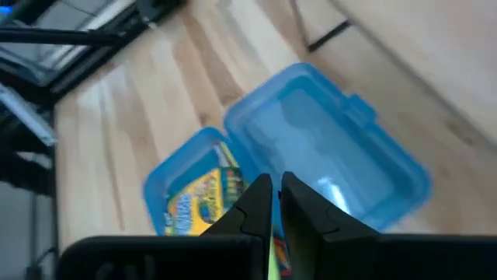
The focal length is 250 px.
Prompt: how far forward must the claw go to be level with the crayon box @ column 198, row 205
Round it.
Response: 6in.

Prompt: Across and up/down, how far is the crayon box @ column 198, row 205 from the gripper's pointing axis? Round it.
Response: Left by 3in; down by 4in.

